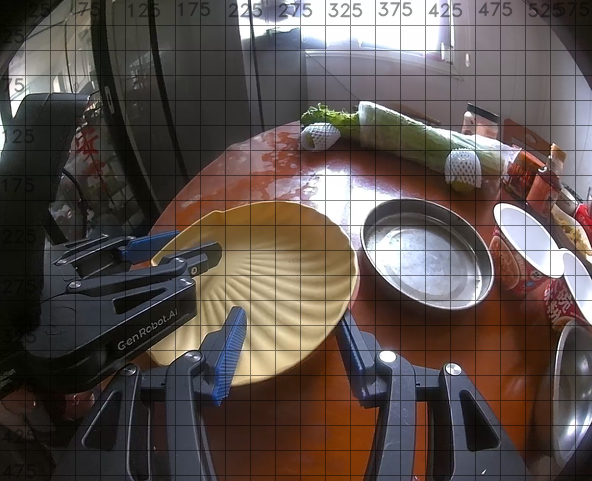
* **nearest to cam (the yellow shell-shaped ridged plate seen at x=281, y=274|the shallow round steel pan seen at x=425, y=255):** yellow shell-shaped ridged plate
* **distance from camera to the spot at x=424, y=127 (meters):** 0.282
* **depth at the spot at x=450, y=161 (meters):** 0.258
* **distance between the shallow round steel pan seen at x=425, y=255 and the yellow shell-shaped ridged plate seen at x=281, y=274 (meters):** 0.142
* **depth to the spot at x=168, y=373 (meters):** 0.064
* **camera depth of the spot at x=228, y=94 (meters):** 0.695
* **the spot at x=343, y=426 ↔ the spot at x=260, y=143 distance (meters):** 0.468
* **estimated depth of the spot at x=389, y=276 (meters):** 0.183
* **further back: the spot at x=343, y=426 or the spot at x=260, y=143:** spot at x=260, y=143
